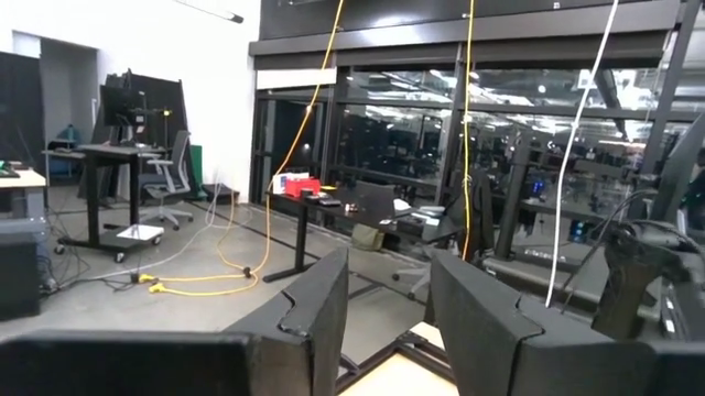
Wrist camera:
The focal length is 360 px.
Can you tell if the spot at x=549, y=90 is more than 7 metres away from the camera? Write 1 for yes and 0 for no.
0
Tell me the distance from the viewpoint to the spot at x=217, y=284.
2.86 metres.
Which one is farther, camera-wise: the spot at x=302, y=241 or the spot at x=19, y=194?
The spot at x=302, y=241.
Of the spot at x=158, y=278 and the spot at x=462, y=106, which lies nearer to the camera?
The spot at x=158, y=278.
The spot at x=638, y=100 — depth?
2.80 metres.
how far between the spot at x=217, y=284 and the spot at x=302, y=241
0.79 metres.
